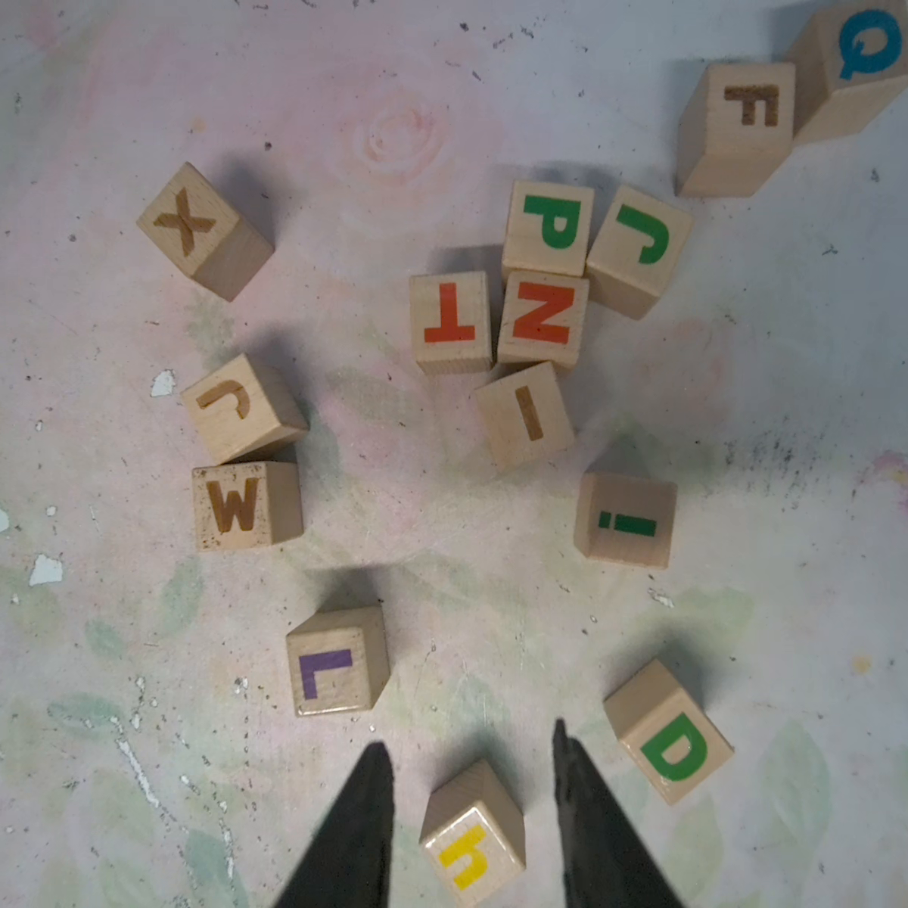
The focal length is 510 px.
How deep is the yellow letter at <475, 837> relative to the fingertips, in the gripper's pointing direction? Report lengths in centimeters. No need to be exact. 5
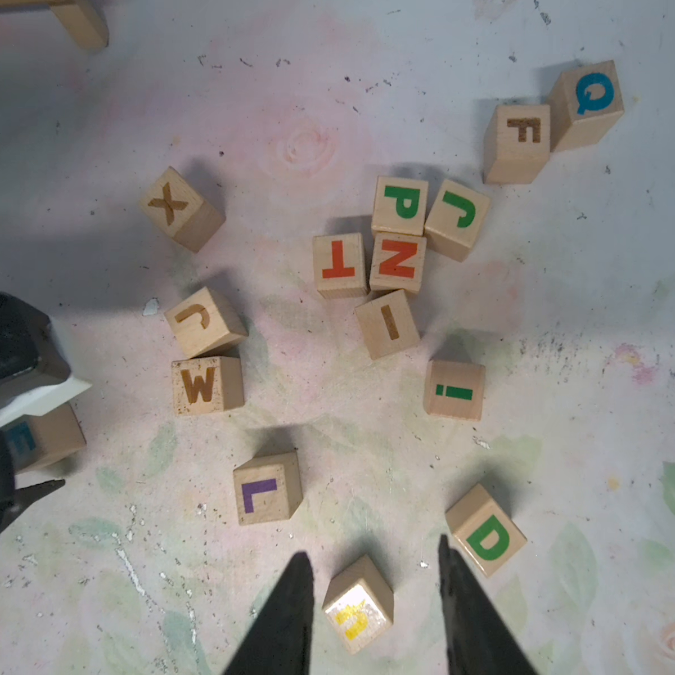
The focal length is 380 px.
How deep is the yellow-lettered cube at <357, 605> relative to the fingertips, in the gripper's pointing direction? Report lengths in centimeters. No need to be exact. 7
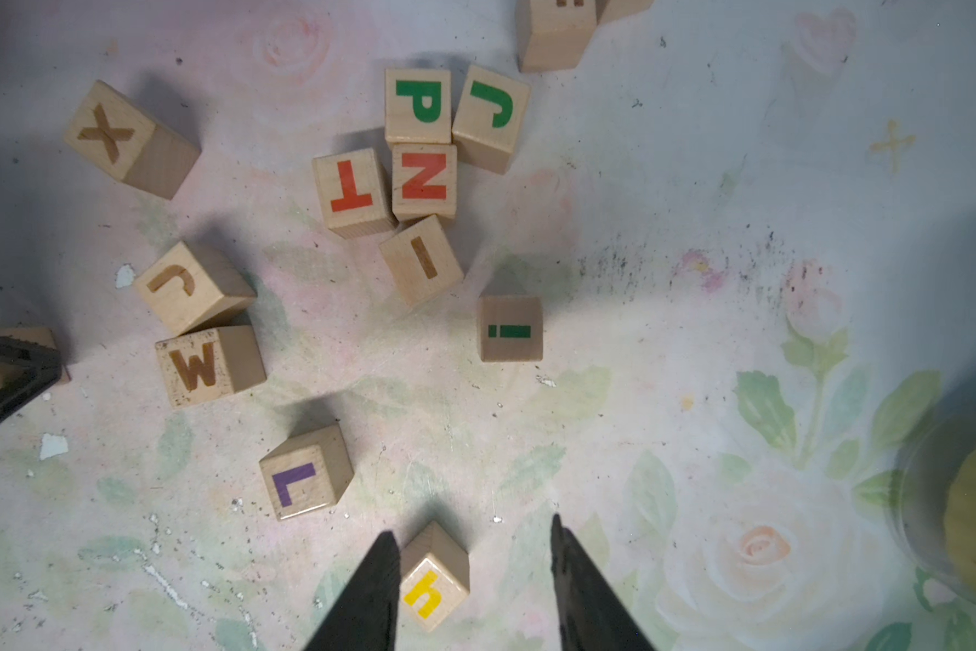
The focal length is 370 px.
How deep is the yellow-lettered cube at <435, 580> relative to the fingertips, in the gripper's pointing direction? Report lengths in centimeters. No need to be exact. 5
